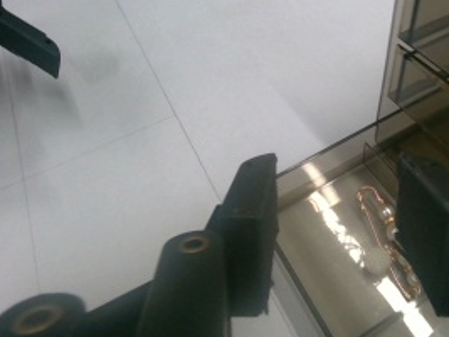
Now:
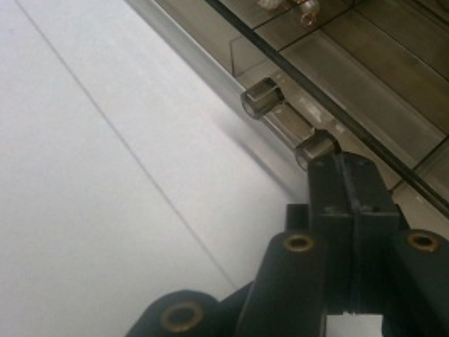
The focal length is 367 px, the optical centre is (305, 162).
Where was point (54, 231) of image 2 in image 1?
out of view
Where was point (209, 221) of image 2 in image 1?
out of view
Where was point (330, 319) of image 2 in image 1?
out of view
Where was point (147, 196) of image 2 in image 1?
out of view
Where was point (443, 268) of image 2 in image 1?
on the gripper
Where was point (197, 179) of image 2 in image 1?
out of view
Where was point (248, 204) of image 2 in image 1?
out of view
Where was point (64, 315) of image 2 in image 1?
out of view
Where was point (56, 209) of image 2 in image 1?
out of view
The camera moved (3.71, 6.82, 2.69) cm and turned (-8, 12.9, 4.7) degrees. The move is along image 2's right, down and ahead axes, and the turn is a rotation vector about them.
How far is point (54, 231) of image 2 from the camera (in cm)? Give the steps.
Same point in image 1: out of view, so can't triangulate
Estimated depth ≈ 10.7 cm
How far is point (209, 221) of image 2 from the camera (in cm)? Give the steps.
Same point in image 1: out of view, so can't triangulate
Estimated depth ≈ 11.3 cm
